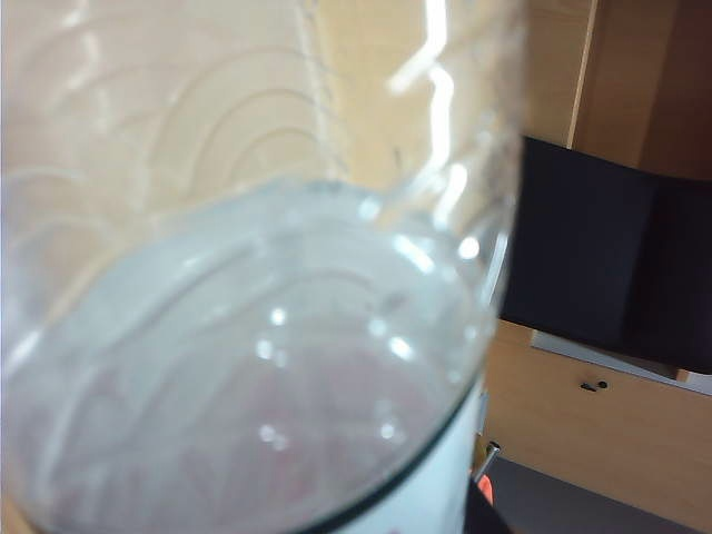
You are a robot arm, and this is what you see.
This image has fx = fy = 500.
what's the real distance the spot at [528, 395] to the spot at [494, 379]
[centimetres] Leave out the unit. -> 11
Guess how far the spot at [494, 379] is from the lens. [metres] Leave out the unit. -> 1.58
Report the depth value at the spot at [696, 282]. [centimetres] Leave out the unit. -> 103
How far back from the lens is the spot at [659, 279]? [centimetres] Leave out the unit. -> 105
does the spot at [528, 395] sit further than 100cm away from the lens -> yes
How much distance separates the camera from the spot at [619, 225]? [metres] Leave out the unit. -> 1.09
